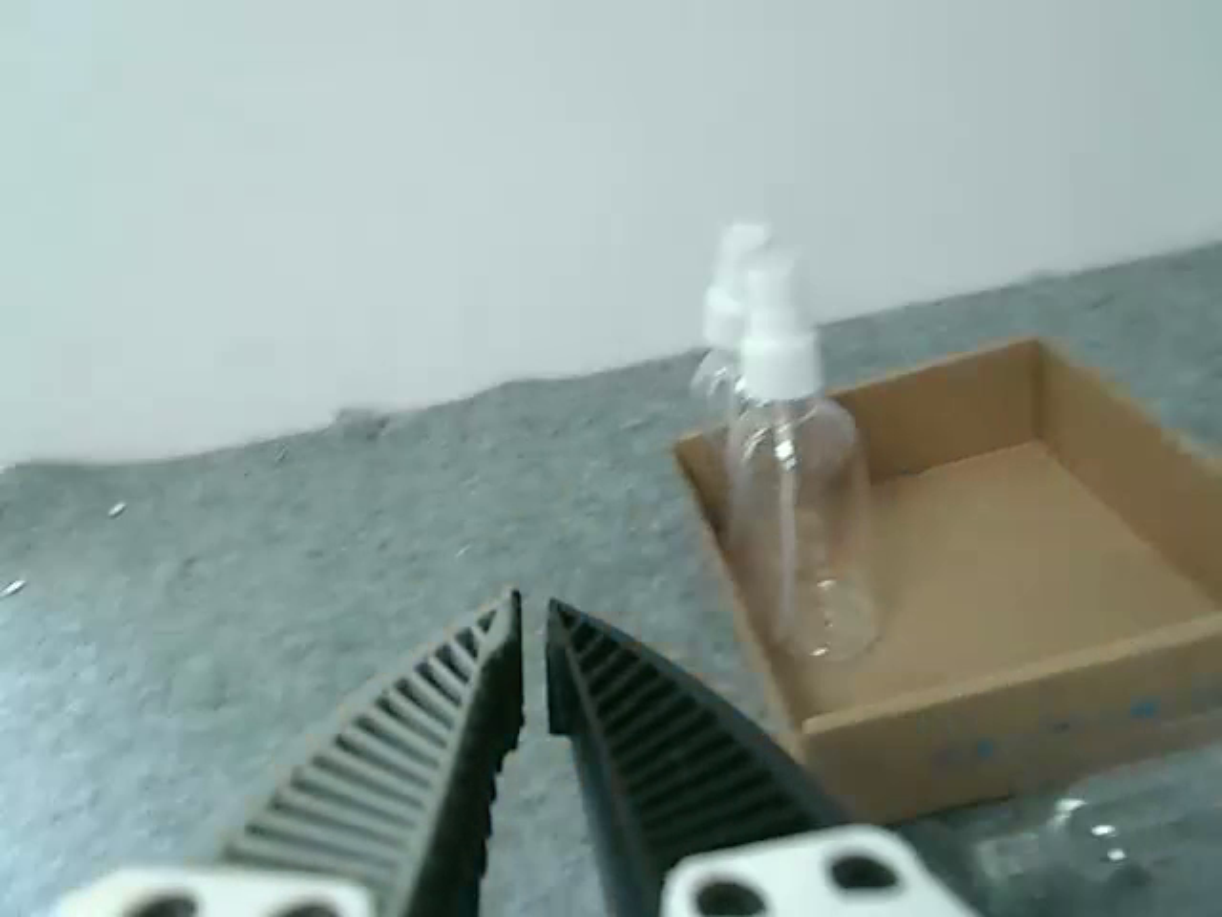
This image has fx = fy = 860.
To grasp the bottle @ (799, 478), what opening width is needed in centimetres? Leave out the unit.
3.9

How much distance separates the camera from the cardboard box in centimetres? Leave out the unit.
33.0

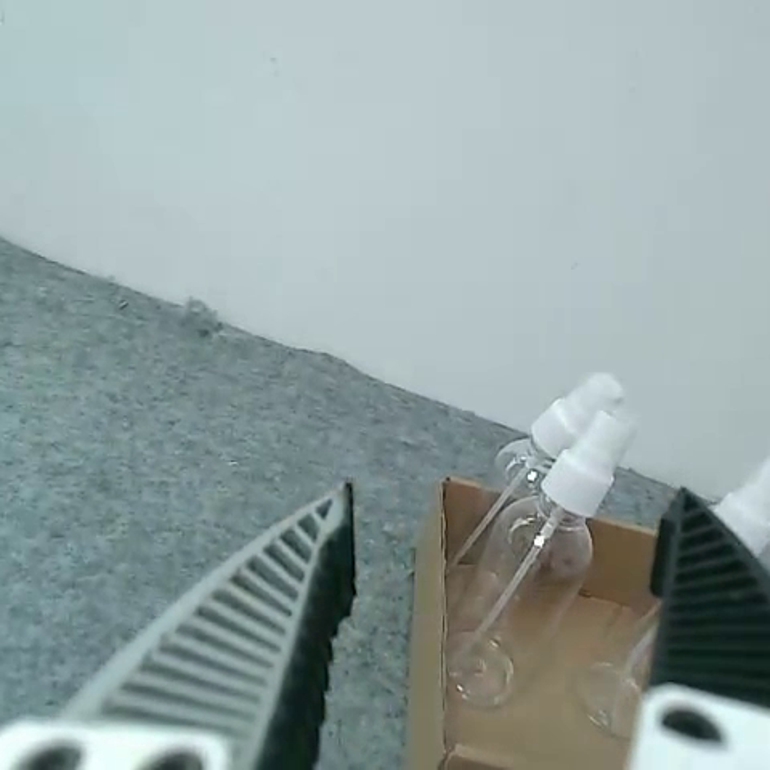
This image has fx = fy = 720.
How much distance separates the camera from the bottle @ (538, 552) in centimetres? Leave out the unit.
28.5

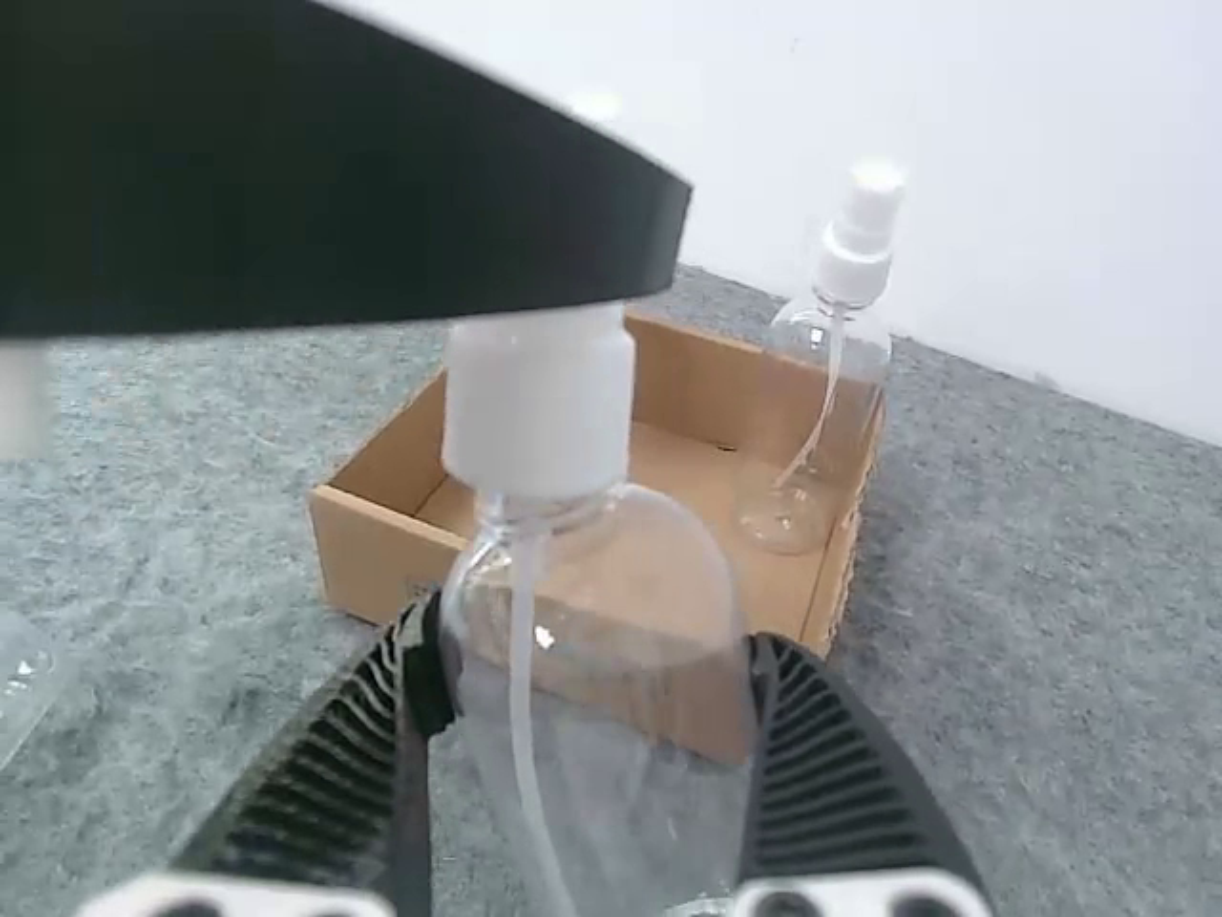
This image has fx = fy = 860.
How much distance separates the camera from the bottle @ (825, 342) in centimetres? Leave out the unit.
28.7

